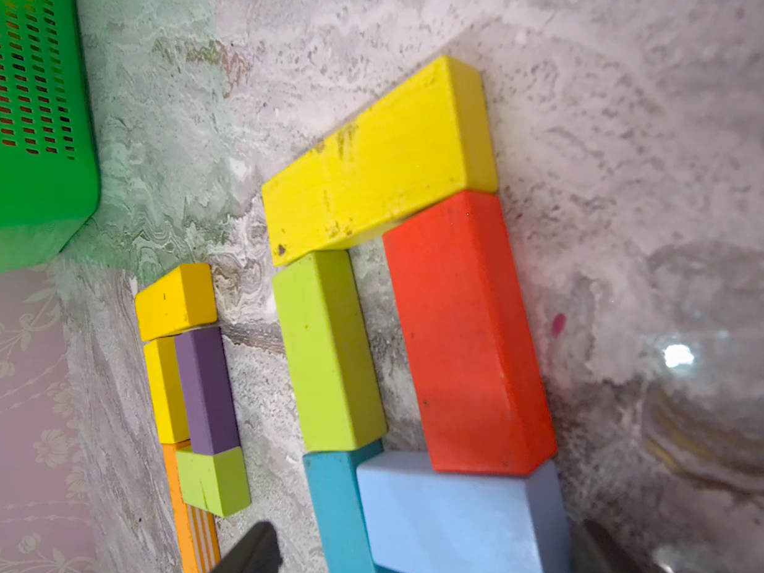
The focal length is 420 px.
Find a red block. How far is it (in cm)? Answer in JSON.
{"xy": [463, 321], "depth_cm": 9.5}
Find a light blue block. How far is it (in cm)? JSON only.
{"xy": [471, 531], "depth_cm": 10.1}
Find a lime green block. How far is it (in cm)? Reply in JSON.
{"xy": [327, 349], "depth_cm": 13.4}
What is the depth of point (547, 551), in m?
0.090
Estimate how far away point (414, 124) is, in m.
0.100
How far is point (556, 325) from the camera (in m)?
0.097
